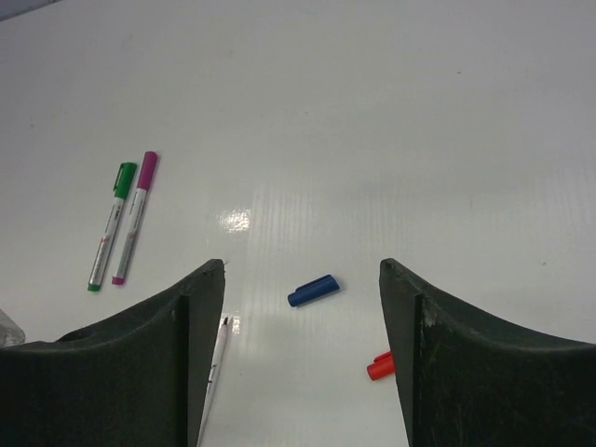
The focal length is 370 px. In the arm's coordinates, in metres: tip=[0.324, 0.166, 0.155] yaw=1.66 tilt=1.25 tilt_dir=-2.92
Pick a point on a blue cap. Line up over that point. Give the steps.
Blue cap: at (326, 284)
Where the gripper would land: (372, 305)
Error right in the image ≈ -0.033 m
Error up in the image ≈ 0.016 m
Image right, in the arm's axes = (cos(yaw), sin(yaw)) = (cos(1.66), sin(1.66)) = (-0.089, 0.996)
Image up, in the arm's axes = (-sin(yaw), cos(yaw)) = (-0.996, -0.089)
Move = error right × image right + error up × image up = -0.033 × (-0.089, 0.996) + 0.016 × (-0.996, -0.089) = (-0.013, -0.034) m
Target = tip + move = (0.324, 0.166) + (-0.013, -0.034) = (0.311, 0.132) m
Length of the move = √((-0.013)² + (-0.034)²) = 0.036 m
Already lined up (within 0.02 m)? 0.036 ≥ 0.02, so no
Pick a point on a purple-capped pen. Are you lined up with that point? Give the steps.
Purple-capped pen: at (150, 162)
Where the gripper would land: (372, 305)
Error right in the image ≈ -0.222 m
Error up in the image ≈ 0.156 m
Image right, in the arm's axes = (cos(yaw), sin(yaw)) = (cos(1.66), sin(1.66)) = (-0.089, 0.996)
Image up, in the arm's axes = (-sin(yaw), cos(yaw)) = (-0.996, -0.089)
Move = error right × image right + error up × image up = -0.222 × (-0.089, 0.996) + 0.156 × (-0.996, -0.089) = (-0.136, -0.235) m
Target = tip + move = (0.324, 0.166) + (-0.136, -0.235) = (0.188, -0.069) m
Length of the move = √((-0.136)² + (-0.235)²) = 0.272 m
Lined up (within 0.02 m)? 0.272 ≥ 0.02, so no
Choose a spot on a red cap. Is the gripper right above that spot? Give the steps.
Red cap: at (384, 367)
Where the gripper would land: (372, 305)
Error right in the image ≈ 0.006 m
Error up in the image ≈ -0.044 m
Image right, in the arm's axes = (cos(yaw), sin(yaw)) = (cos(1.66), sin(1.66)) = (-0.089, 0.996)
Image up, in the arm's axes = (-sin(yaw), cos(yaw)) = (-0.996, -0.089)
Move = error right × image right + error up × image up = 0.006 × (-0.089, 0.996) + (-0.044) × (-0.996, -0.089) = (0.043, 0.010) m
Target = tip + move = (0.324, 0.166) + (0.043, 0.010) = (0.367, 0.176) m
Length of the move = √(0.043² + 0.010²) = 0.044 m
Lined up (within 0.02 m)? 0.044 ≥ 0.02, so no
